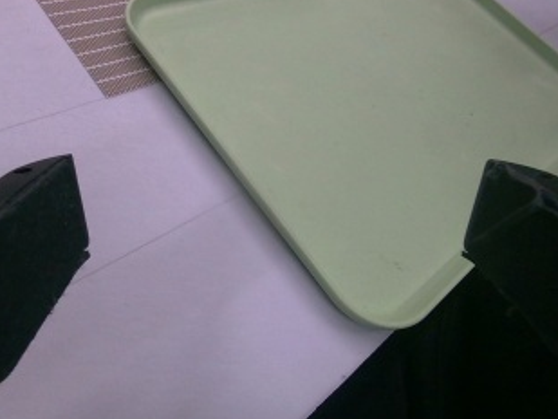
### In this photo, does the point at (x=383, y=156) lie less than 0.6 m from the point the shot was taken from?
yes

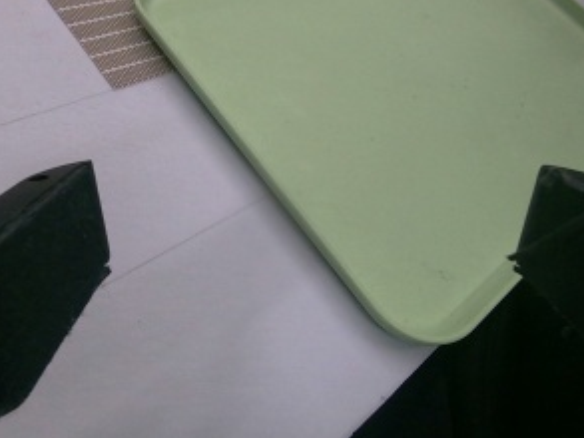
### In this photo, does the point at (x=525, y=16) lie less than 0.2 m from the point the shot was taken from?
no

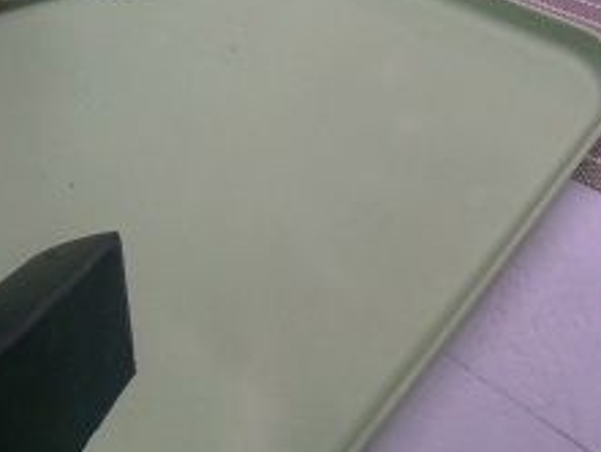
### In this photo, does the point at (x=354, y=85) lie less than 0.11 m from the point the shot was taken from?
no

